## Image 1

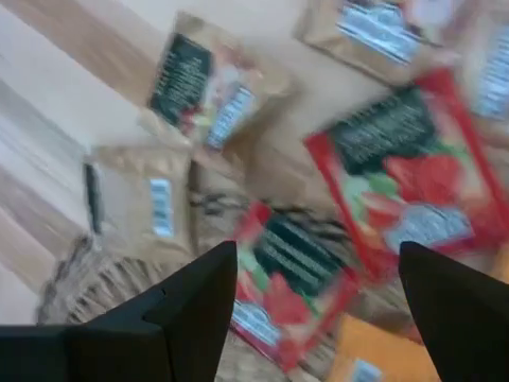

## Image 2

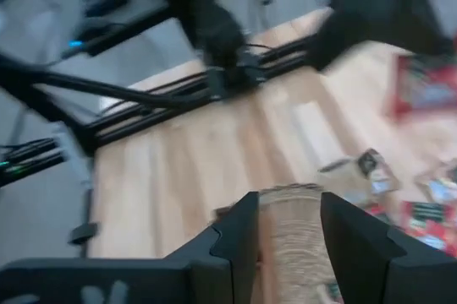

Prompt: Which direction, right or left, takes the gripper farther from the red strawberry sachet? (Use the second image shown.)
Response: left

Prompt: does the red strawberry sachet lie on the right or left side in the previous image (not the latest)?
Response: right

